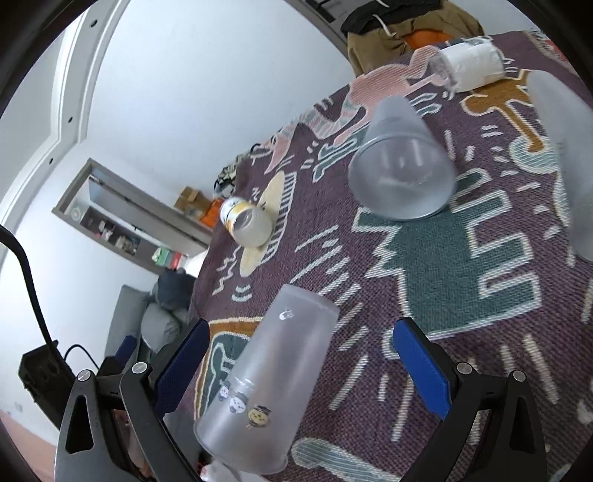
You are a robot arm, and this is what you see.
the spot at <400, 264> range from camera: 17.9 cm
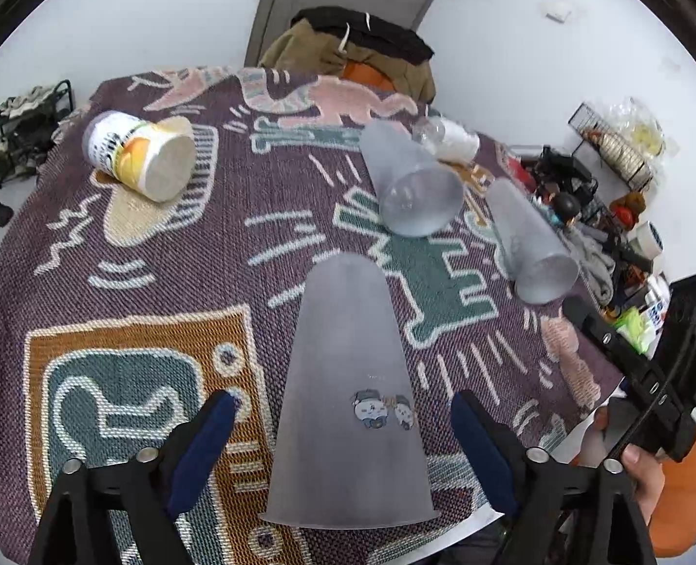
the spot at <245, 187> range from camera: 26.9 cm
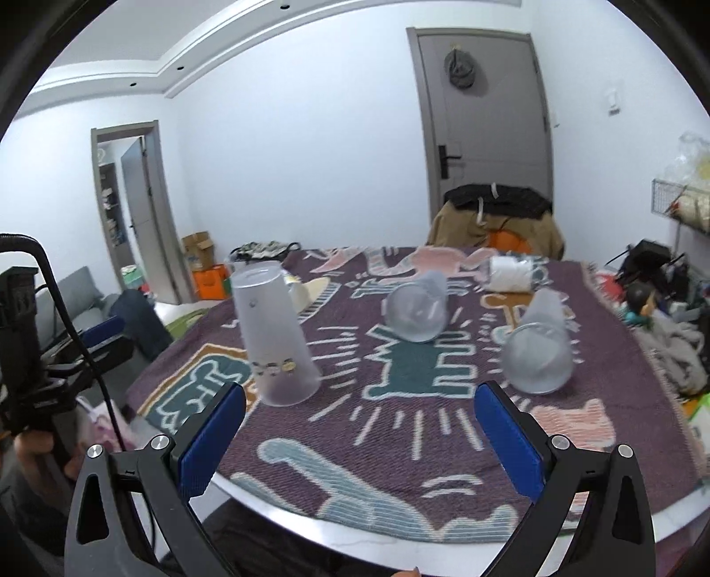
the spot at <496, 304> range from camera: 44.5 cm
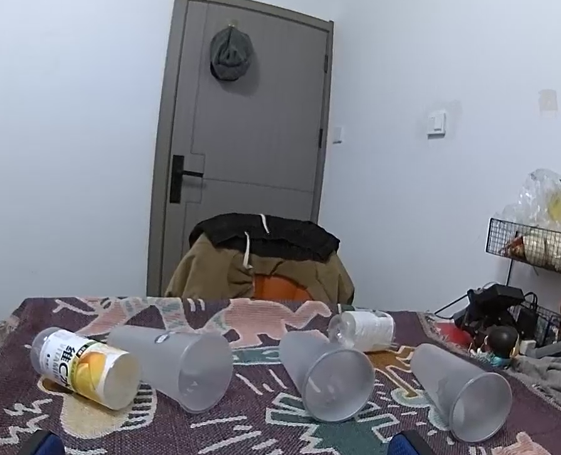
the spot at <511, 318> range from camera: 76.2 cm
